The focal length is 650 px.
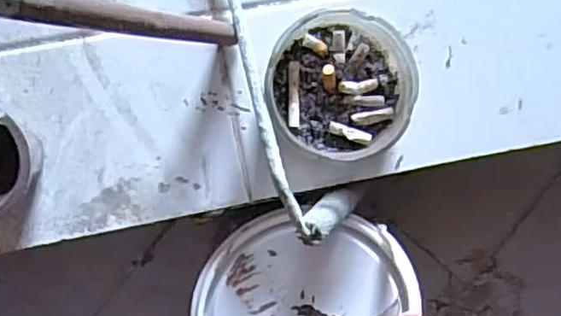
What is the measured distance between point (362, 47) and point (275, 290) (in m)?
0.200

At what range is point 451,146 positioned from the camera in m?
0.508

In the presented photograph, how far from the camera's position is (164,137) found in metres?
0.482

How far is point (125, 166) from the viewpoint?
481 mm

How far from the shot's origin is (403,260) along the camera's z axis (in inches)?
20.01

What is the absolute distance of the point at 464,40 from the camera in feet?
1.662

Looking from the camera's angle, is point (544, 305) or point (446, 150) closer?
point (446, 150)

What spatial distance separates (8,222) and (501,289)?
53.5cm

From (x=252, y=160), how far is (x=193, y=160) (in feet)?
0.144

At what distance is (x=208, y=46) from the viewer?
0.483m

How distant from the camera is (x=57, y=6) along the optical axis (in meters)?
0.278

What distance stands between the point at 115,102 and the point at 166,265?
0.265 m

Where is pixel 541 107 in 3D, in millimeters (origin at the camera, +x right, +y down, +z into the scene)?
(210, -41, 515)

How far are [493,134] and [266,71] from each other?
19.3cm

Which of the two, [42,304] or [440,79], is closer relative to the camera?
[440,79]

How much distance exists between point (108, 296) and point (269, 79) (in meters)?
0.359

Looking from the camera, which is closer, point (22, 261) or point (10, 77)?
point (10, 77)

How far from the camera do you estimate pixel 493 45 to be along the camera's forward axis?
20.10 inches

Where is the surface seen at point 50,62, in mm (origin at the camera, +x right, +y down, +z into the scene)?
(-164, -68, 476)

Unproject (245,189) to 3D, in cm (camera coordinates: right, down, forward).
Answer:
(-2.6, 2.4, 48.9)

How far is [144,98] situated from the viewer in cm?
48.1
